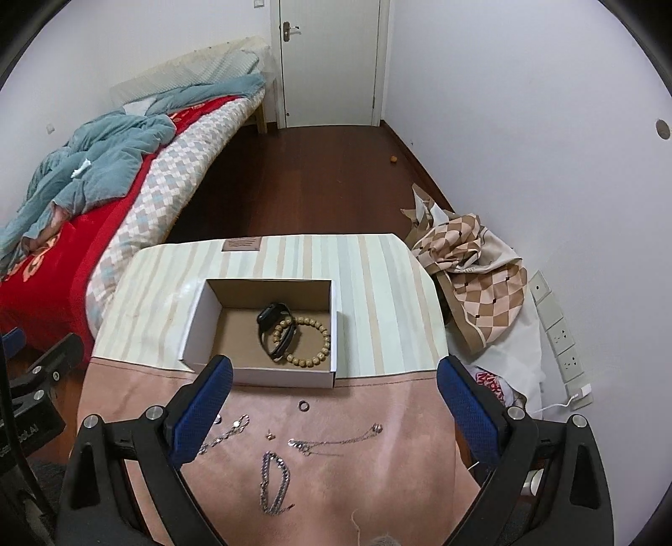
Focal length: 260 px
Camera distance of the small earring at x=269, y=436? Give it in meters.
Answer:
0.264 m.
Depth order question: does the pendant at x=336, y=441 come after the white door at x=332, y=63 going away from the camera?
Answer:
Nope.
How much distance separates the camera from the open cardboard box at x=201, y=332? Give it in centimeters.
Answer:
30.1 cm.
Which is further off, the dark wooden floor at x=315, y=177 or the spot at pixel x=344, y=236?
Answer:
The dark wooden floor at x=315, y=177.
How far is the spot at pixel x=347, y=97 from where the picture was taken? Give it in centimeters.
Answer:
179.3 cm.
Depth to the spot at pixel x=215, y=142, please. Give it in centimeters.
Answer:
86.3 cm.
